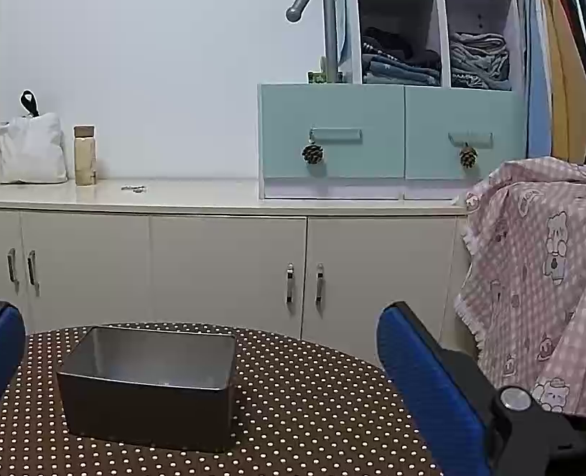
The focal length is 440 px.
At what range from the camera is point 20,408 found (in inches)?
13.48

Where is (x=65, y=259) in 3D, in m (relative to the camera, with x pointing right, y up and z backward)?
(-0.576, -0.067, -1.040)

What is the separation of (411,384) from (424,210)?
38.15 inches

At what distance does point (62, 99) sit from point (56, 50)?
0.613 ft

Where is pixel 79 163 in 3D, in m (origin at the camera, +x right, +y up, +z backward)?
(-0.685, 0.234, -1.308)

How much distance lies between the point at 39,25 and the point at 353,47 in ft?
3.74

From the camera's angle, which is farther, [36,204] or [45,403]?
[36,204]

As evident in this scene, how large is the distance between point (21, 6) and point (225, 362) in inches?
64.15

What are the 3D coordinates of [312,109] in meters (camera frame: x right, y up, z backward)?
(0.054, 0.308, -1.055)

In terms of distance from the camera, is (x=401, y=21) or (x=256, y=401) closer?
(x=256, y=401)

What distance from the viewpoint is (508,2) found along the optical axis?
1.02 metres

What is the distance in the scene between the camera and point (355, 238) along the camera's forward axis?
3.410 ft

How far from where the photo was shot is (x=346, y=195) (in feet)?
3.68

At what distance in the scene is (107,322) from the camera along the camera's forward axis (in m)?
1.08

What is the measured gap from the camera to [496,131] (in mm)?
1071

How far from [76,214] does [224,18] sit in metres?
0.80

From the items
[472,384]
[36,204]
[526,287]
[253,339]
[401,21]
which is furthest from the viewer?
[401,21]

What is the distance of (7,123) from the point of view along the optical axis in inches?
50.10

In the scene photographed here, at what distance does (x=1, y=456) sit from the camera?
0.28 metres

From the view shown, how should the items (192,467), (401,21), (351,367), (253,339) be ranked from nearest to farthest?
1. (192,467)
2. (351,367)
3. (253,339)
4. (401,21)

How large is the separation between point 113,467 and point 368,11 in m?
1.34

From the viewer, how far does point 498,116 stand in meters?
1.06
